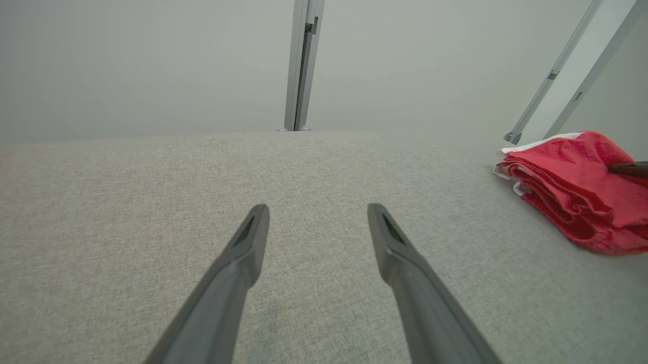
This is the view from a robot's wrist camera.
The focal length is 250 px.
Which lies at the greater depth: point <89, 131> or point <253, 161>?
point <89, 131>
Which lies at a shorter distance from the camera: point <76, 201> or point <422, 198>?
point <76, 201>
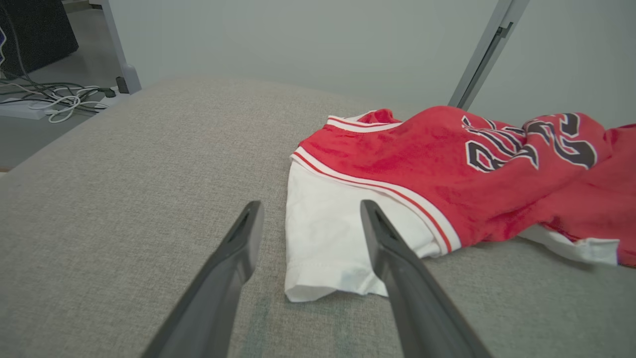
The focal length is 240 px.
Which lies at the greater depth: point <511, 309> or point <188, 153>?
point <188, 153>
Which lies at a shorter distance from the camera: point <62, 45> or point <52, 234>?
point <52, 234>
